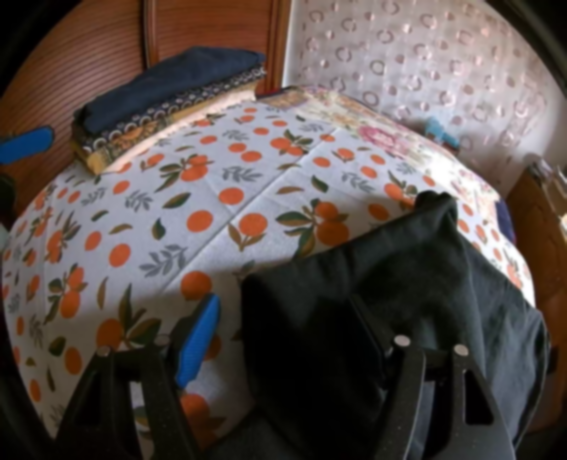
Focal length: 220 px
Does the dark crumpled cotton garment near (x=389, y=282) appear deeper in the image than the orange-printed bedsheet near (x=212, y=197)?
No.
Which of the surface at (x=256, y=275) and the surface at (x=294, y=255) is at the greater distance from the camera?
surface at (x=294, y=255)
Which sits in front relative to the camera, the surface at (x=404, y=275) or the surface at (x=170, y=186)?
surface at (x=404, y=275)
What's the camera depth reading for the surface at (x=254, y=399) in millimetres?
82
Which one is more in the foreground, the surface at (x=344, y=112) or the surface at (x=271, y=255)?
surface at (x=271, y=255)
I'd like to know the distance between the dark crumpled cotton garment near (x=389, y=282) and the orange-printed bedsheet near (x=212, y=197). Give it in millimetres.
132
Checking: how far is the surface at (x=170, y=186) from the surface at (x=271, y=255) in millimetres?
103
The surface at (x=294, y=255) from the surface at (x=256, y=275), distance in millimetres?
31
